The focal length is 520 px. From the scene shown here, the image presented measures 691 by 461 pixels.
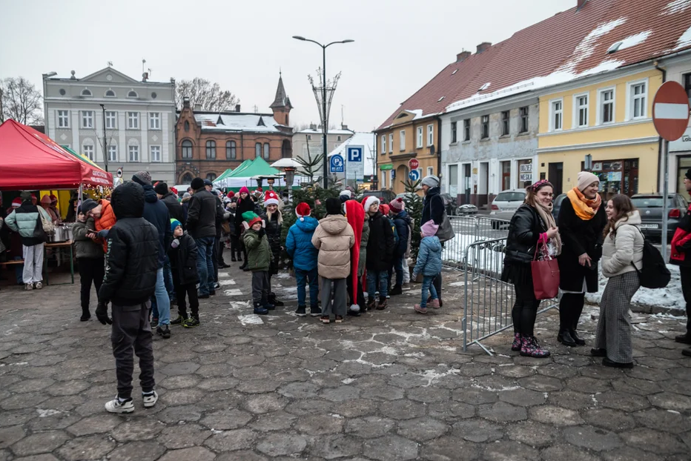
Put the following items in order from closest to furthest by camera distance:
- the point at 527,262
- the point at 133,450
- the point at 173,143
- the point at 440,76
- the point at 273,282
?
the point at 133,450, the point at 527,262, the point at 273,282, the point at 440,76, the point at 173,143

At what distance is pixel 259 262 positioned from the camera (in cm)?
764

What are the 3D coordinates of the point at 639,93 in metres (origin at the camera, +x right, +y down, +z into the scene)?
(13.53, -6.29, 24.15)

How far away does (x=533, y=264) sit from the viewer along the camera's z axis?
528cm

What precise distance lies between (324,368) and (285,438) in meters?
1.53

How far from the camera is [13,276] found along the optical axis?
11900 mm

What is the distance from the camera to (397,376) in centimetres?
513

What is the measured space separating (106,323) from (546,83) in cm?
2779

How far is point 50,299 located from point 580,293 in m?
8.49

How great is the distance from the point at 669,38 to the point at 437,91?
22070mm

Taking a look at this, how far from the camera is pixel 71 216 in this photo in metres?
15.2

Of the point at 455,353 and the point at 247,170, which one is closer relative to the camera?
the point at 455,353

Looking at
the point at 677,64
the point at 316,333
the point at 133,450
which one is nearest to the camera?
the point at 133,450

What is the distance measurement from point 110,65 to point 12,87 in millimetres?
11525

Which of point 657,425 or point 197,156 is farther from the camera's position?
point 197,156

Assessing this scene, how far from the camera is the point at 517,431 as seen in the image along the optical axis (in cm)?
392

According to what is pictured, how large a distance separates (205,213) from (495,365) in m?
5.92

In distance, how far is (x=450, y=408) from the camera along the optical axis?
14.3 ft

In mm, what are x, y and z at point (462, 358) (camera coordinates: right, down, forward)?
(1263, 1384, 5638)

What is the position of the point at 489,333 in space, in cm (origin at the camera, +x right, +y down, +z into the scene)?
(169, 122, 612)

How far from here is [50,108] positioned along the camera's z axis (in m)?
57.2

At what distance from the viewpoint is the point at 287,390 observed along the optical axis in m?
4.80
